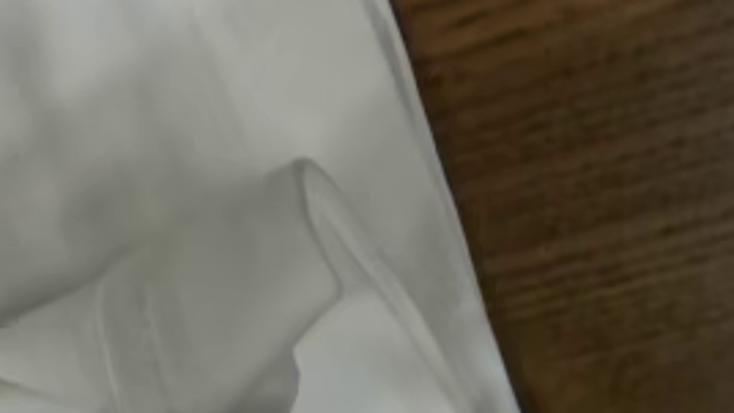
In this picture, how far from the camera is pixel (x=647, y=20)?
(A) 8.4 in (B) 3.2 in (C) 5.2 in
C
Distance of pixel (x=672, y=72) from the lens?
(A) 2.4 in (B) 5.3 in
B
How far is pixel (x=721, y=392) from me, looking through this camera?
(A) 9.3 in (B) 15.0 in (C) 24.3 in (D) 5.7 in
D
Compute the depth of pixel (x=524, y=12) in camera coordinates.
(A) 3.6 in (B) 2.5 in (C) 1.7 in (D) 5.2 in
D
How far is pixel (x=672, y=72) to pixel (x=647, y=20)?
0.3 in
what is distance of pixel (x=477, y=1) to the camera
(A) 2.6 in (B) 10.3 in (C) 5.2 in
C
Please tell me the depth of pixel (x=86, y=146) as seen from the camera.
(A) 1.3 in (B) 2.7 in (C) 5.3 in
C
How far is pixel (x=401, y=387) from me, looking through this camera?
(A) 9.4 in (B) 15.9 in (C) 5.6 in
C
